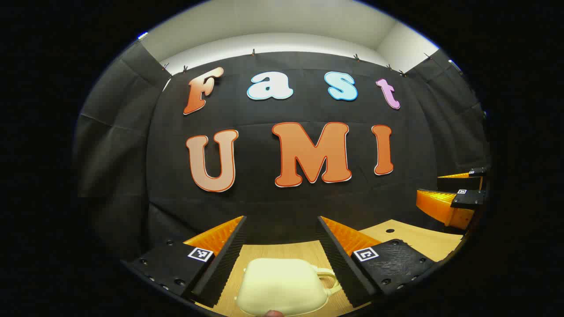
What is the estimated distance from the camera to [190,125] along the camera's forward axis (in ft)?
1.746

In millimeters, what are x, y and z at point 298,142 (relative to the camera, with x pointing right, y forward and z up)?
(65, 530, 80)

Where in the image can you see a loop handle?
[328, 277]

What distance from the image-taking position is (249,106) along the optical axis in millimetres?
532

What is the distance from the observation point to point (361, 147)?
54.6 cm

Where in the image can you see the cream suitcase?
[282,286]

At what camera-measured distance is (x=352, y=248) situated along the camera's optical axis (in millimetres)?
69

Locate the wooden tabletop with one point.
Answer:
(282, 251)

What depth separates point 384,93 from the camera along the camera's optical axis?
531 millimetres

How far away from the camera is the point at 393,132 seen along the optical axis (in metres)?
0.533

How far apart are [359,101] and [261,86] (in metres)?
0.460

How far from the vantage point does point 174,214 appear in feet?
1.724

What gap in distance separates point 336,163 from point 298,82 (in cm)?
42.9

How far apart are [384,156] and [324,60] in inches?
24.58

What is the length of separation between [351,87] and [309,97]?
248 mm

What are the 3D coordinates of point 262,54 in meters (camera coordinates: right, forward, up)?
(-0.096, 0.526, 0.622)

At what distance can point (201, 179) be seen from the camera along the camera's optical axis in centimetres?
53.0
